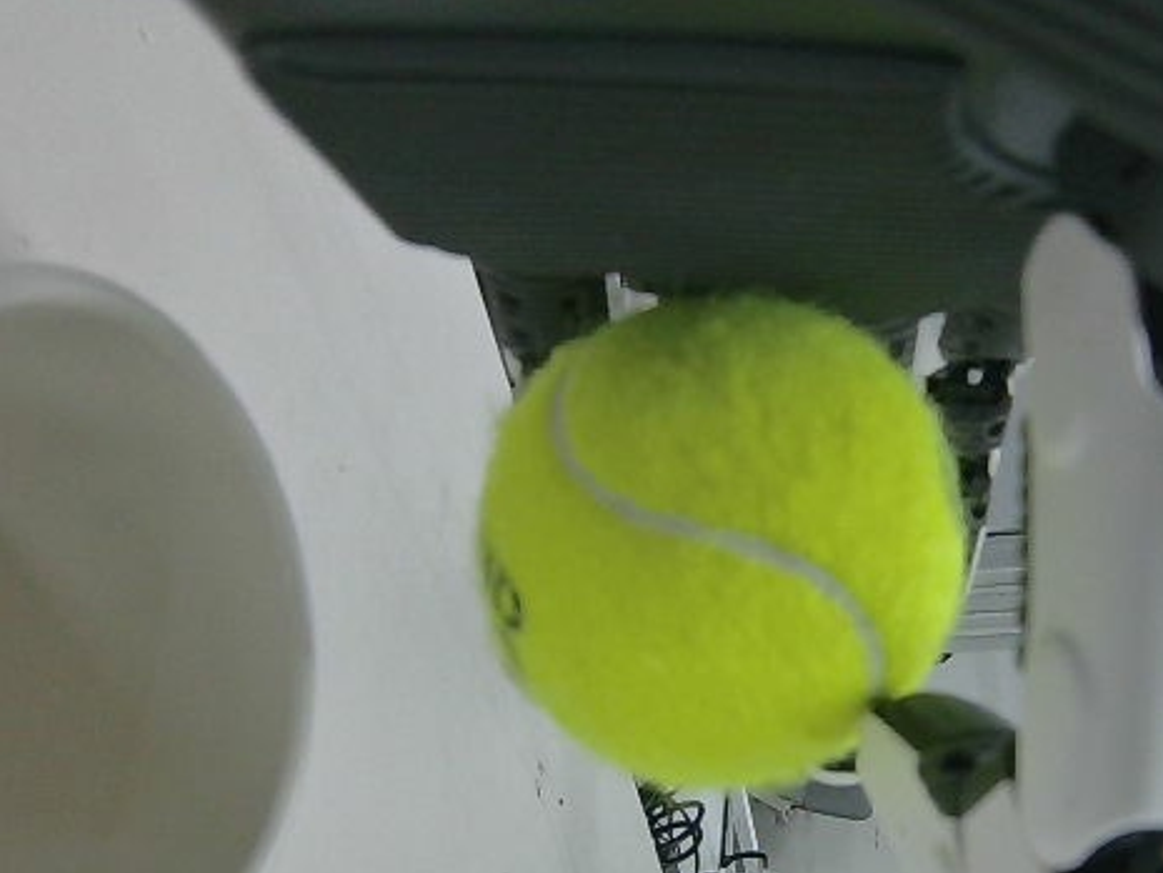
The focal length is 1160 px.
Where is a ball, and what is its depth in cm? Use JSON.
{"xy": [721, 529], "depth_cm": 10.3}
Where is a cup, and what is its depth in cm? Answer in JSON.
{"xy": [91, 621], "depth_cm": 20.2}
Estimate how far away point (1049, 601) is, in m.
0.08
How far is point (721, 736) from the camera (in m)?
0.11
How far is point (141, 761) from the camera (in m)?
0.20
